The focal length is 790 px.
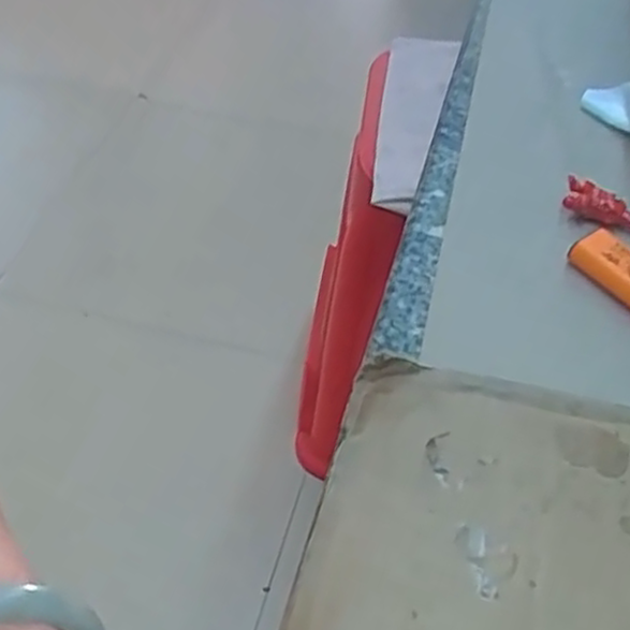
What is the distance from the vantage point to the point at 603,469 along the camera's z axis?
0.291 m

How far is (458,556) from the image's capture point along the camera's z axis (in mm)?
268

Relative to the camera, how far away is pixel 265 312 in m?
1.992

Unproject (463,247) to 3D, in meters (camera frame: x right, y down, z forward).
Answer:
(0.321, -0.146, 1.700)

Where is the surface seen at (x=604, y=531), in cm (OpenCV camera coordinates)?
(10.3, 7.7, 27.4)

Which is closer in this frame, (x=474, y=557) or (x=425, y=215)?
(x=474, y=557)

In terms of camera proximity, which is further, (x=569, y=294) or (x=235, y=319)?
(x=235, y=319)

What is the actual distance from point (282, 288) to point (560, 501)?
1666 millimetres

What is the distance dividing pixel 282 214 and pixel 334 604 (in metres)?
1.588

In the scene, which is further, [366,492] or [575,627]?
[366,492]

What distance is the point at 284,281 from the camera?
190.4cm

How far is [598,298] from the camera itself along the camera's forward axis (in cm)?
143.4

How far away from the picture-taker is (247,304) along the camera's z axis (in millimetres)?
2018

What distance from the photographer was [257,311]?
2.080 meters

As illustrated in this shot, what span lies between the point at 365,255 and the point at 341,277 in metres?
0.066

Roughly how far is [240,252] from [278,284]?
0.135 metres

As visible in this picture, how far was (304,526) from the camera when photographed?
119.7 centimetres

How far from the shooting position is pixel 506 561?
0.269 meters

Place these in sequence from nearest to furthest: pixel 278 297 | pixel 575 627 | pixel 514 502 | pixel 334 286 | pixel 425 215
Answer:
pixel 575 627 → pixel 514 502 → pixel 425 215 → pixel 334 286 → pixel 278 297

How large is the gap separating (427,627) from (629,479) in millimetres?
98

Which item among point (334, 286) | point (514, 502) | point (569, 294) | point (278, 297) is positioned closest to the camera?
point (514, 502)

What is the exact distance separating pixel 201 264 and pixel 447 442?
5.946ft

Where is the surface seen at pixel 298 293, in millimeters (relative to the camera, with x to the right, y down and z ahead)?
(-38, -51, 1877)
